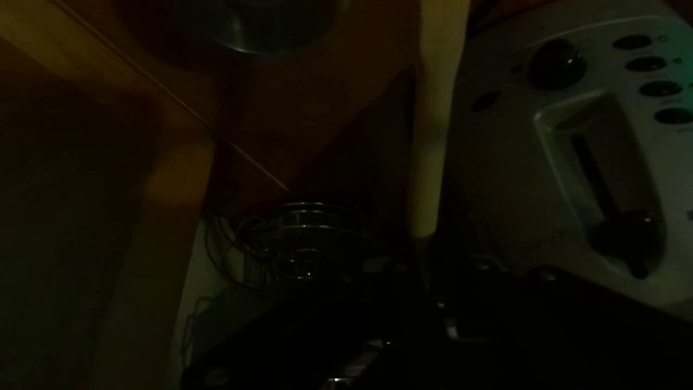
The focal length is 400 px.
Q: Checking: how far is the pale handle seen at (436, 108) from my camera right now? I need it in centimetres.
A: Maybe 12.7 centimetres.
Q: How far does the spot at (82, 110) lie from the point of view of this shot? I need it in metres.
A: Depth: 0.220 metres.
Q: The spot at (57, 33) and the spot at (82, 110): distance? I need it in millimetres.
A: I get 46 millimetres.
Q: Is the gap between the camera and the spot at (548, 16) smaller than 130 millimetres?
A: nope
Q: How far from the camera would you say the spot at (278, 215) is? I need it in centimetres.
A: Estimated at 39.0 centimetres.
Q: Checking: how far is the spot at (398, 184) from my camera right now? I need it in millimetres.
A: It's roughly 371 millimetres from the lens.
